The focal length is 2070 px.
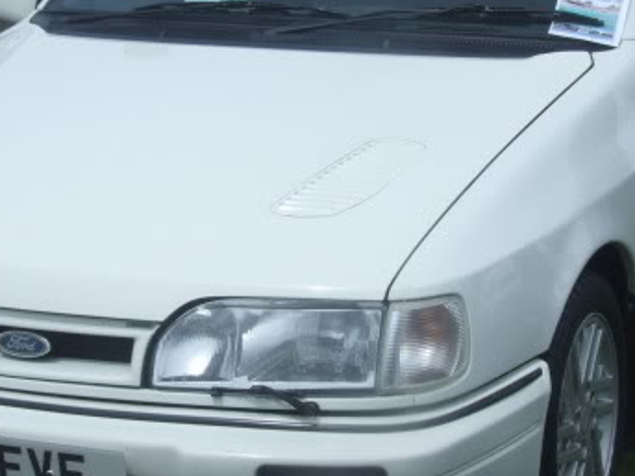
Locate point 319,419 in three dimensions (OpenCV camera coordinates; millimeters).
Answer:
(3, 317, 3616)

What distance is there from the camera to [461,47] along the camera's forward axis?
15.3 ft

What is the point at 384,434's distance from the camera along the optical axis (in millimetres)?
3617

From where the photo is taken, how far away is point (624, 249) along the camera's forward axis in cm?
433

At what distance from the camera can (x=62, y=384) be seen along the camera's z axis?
146 inches

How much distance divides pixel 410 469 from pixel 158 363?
18.9 inches

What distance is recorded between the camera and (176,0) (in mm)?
5059

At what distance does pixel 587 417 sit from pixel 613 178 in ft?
1.65

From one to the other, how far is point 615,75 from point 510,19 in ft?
1.10

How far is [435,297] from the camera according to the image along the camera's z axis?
144 inches

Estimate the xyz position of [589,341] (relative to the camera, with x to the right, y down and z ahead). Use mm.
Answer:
(549, 209, 4175)

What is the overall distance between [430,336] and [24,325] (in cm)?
73

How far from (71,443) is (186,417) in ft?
0.68

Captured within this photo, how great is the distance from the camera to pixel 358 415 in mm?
3623

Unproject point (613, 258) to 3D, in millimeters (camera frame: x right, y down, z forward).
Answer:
(624, 43, 4359)

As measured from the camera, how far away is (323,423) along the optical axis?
3614mm

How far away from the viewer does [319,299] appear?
3.63 metres
